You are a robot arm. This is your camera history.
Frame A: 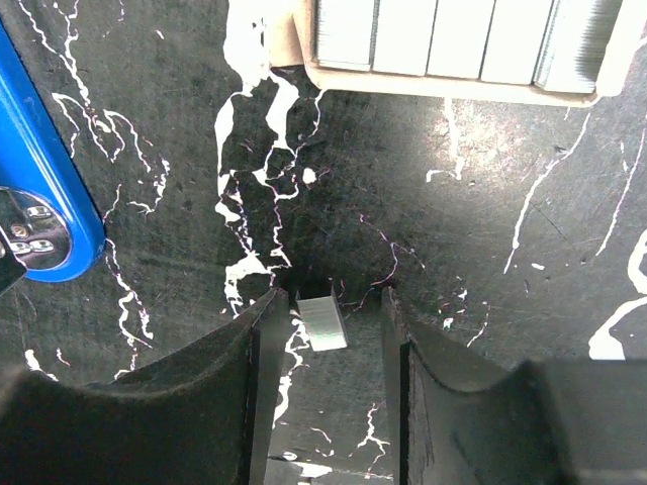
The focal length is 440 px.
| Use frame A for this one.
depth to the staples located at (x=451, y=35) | 99 mm |
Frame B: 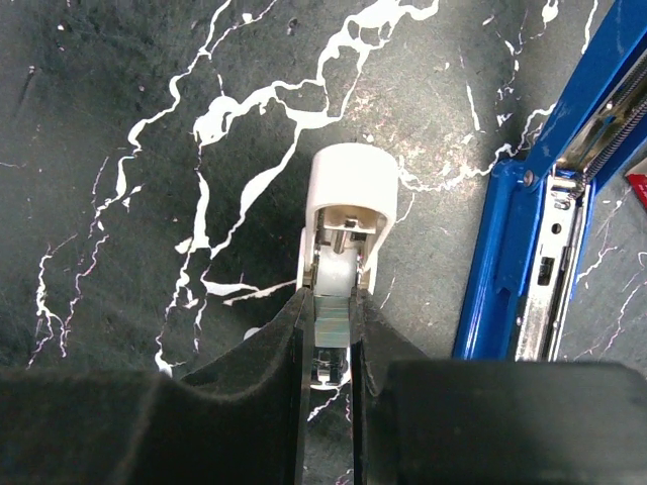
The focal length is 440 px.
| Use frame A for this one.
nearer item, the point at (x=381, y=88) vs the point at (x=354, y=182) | The point at (x=381, y=88) |
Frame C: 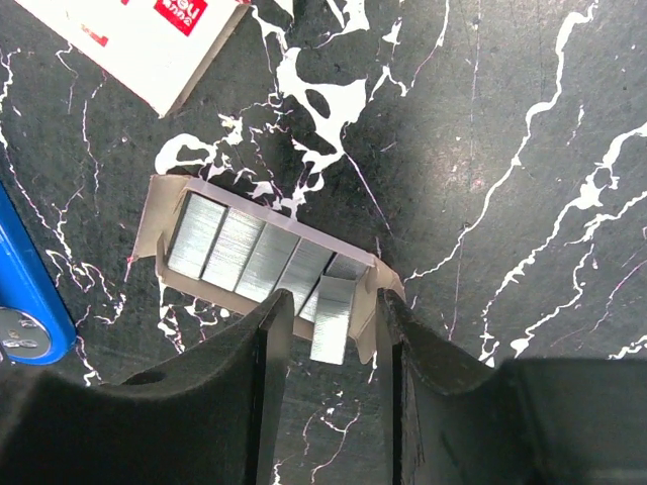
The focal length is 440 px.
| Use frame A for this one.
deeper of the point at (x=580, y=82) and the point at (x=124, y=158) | The point at (x=124, y=158) |
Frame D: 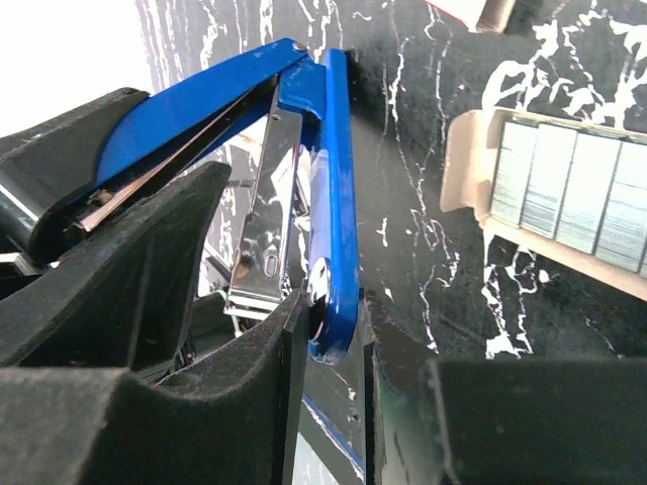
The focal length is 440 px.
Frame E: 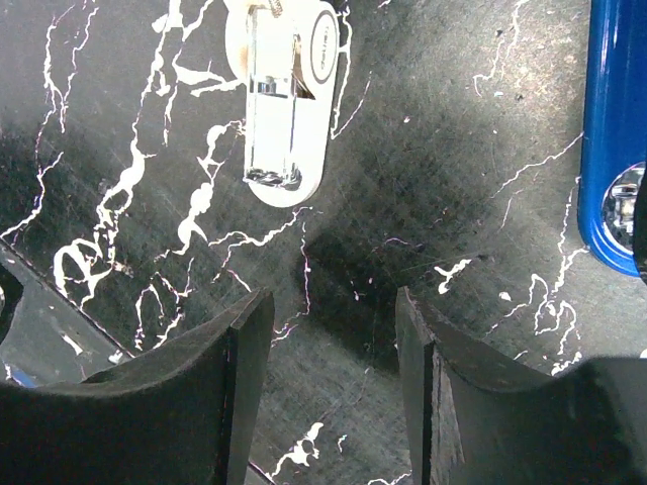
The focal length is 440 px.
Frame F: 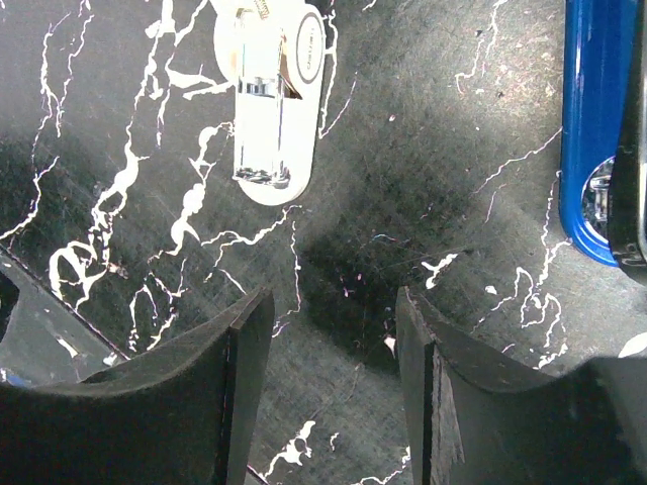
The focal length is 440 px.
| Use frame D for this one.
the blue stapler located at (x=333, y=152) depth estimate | 167 mm |
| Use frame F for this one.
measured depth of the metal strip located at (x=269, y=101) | 142 mm |
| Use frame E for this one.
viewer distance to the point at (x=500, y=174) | 136 mm |
